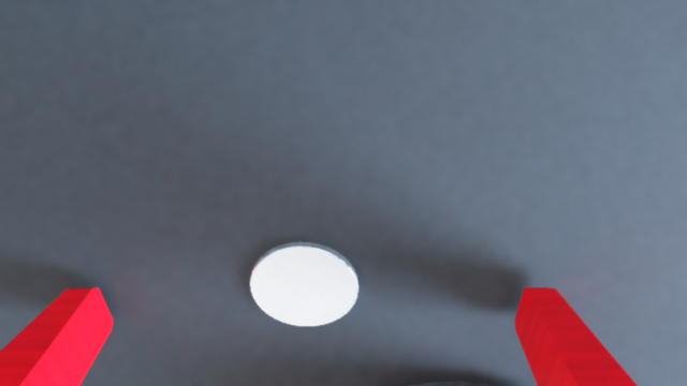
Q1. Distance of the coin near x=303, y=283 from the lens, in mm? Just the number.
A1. 93

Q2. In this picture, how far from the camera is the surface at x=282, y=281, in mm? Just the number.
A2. 92

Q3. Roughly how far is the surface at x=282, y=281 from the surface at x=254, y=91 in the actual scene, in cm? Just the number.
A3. 4.2

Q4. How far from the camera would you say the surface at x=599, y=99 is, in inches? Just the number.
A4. 2.8

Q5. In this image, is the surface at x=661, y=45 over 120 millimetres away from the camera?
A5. No

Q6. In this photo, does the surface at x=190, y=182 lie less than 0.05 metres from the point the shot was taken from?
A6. No

